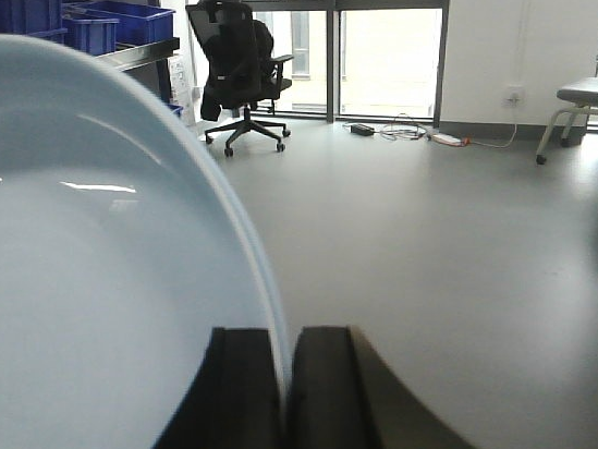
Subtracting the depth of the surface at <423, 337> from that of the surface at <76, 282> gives -1.6m.
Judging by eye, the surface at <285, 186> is 3.0m from the camera.
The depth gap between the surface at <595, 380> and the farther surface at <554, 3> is 1.8m.
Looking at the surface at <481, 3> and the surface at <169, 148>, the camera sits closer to the surface at <169, 148>.
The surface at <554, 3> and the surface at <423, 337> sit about 2.6m from each other.
